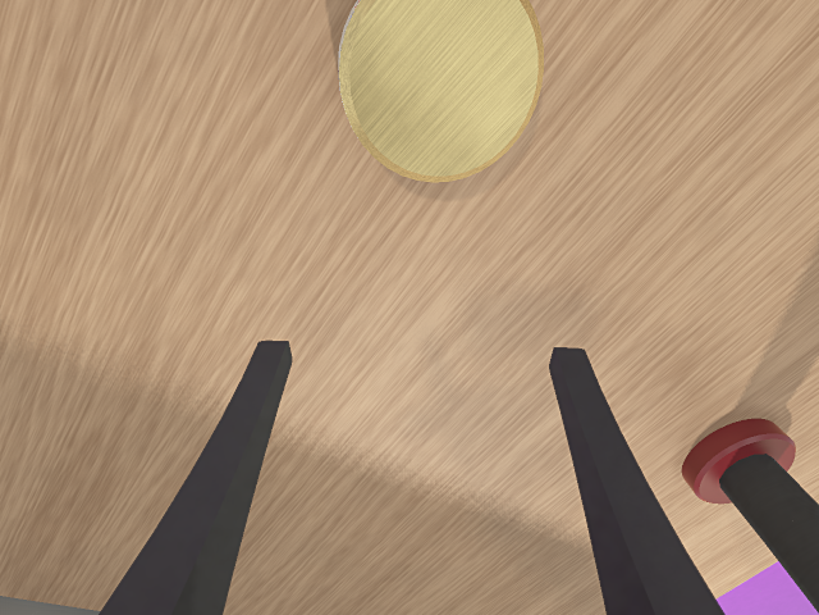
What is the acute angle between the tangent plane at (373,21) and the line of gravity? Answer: 90°
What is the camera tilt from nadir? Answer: 33°
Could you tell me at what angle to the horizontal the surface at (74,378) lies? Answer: 0°
